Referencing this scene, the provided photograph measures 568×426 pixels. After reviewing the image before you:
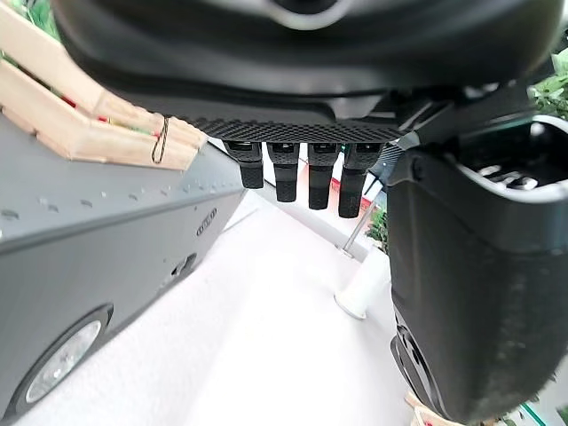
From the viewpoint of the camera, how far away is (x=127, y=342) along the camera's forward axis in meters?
0.658

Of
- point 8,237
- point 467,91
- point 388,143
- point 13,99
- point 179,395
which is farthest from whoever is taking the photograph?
point 179,395

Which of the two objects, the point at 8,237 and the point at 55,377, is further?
the point at 55,377

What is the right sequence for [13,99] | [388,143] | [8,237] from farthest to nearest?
[13,99], [8,237], [388,143]

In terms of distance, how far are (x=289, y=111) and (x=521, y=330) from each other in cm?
7.3

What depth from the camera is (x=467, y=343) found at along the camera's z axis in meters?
0.071

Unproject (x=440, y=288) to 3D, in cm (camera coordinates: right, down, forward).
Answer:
(3.9, 1.8, 7.5)

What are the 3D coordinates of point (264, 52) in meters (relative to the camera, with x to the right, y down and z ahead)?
(-0.006, -0.031, 0.049)

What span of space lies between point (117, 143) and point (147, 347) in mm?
505

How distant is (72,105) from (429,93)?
0.533m

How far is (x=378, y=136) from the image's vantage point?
0.073 metres

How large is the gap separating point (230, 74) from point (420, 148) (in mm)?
50

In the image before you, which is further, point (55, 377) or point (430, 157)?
point (55, 377)

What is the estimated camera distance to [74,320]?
1.262ft

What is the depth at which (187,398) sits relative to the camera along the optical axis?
0.619 meters

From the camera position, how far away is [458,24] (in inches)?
1.66

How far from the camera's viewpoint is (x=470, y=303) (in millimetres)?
67

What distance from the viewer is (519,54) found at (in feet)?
0.152

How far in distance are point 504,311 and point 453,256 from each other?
0.61 inches

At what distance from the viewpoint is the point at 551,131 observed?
0.063 meters

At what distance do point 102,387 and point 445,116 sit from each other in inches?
28.58

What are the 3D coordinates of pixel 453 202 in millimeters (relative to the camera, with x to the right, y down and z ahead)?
(37, -5, 65)

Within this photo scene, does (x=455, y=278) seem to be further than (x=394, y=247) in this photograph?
No
